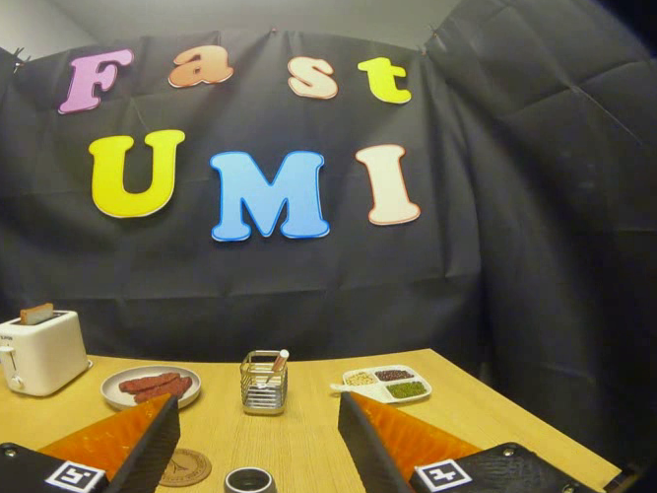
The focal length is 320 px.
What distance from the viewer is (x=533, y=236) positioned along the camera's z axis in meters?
0.733

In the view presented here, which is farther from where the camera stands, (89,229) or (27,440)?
(89,229)

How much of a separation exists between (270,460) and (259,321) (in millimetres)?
578

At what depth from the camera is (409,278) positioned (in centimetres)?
91.4

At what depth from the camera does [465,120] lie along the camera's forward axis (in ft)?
3.243

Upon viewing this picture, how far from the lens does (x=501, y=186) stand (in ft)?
2.784

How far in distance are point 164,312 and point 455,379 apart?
81.2cm

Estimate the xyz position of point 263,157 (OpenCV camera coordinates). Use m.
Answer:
(-0.191, -0.321, 0.956)

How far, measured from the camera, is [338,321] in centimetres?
91.2

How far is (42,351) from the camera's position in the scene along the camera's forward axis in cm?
43.5

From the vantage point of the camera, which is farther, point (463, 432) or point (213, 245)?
point (213, 245)

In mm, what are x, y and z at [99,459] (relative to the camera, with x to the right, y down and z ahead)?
(-69, 78, 60)

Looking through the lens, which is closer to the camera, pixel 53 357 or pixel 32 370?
pixel 32 370

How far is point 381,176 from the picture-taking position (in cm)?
97.0

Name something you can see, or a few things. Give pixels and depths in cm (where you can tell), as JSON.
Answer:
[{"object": "wire holder", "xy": [263, 383]}, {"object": "white toaster", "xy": [39, 352], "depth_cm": 42.2}, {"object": "wooden table", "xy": [305, 457], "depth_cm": 34.7}, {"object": "round brown coaster", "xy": [185, 467], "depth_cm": 29.2}]

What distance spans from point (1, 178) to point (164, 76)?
0.807 metres

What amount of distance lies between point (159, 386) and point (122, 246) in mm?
575

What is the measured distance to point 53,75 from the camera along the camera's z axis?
826 mm
